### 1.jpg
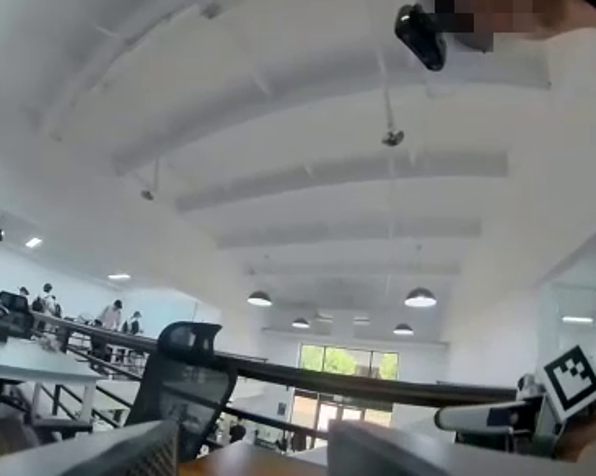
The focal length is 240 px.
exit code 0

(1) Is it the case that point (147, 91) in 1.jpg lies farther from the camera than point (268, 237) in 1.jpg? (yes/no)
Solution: no
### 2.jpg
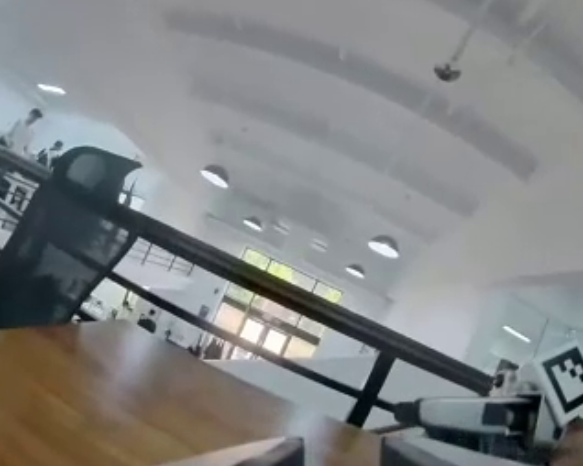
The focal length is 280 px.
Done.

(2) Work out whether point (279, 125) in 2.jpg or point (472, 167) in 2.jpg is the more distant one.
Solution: point (279, 125) in 2.jpg
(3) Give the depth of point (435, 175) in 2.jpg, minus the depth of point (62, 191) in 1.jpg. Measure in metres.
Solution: 1.31 metres
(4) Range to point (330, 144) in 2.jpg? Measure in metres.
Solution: 4.69 metres
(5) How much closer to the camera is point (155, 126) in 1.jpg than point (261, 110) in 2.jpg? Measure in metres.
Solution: 1.88 metres
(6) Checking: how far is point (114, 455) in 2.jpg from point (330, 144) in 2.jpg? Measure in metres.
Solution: 4.87 metres
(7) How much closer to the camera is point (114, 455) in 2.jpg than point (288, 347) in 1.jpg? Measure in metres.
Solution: 5.04 metres
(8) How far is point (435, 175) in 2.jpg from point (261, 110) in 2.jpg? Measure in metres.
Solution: 3.02 metres
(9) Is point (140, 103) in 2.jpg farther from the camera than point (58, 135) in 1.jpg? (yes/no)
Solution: yes
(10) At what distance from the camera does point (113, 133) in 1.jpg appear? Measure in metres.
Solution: 2.83 metres
